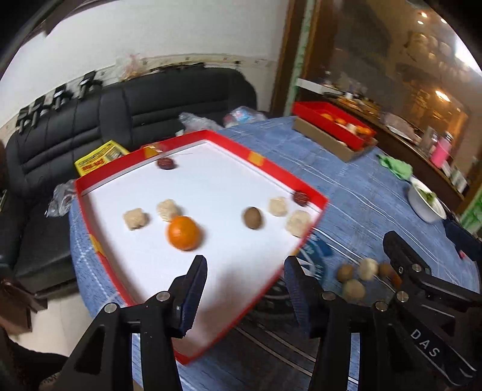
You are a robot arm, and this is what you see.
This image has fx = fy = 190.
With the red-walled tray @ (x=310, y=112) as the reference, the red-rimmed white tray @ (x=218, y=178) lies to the left in the picture.
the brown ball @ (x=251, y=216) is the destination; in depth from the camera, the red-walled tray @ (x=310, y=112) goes closer
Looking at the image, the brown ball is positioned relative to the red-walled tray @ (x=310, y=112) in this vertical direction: down.
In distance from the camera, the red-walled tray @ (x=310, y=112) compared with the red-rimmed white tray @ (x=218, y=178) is farther.
